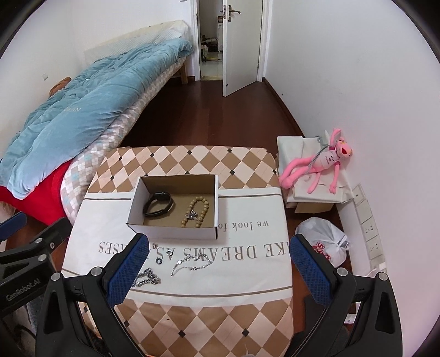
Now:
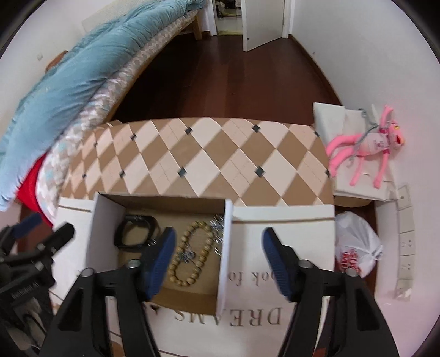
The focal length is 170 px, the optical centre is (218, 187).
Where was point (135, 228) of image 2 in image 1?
[157, 205]
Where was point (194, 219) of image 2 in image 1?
[196, 196]
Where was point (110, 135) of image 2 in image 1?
[133, 153]
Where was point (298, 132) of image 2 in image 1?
[255, 151]
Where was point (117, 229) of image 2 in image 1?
[144, 205]
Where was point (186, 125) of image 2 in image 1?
[188, 149]
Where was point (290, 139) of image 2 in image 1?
[250, 155]
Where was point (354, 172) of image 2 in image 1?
[311, 183]
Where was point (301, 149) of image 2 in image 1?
[257, 160]
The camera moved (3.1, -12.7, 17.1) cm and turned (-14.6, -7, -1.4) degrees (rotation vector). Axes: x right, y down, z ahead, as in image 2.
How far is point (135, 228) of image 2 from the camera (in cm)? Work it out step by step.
Match in image 1: (157, 205)
Lens distortion: too large to triangulate
Depth ~ 23.7 cm
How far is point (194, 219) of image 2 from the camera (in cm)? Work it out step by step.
Match in image 1: (196, 196)
Lens distortion: small
With the camera's turn undone = (196, 196) rotated by (14.6, 7, 1.4) degrees = (217, 152)
Parallax in y = 152 - 219 = -67 px
Pixels from centre = 152 - 187 = -35 px
Depth = (focal length * move down - pixels from centre * move ahead) / parallax = (170 * (-12.7) - (-35) * 17.1) / (-67) = (-2159 - (-598.5)) / (-67) = -1560.5 / (-67) = 23.3 cm
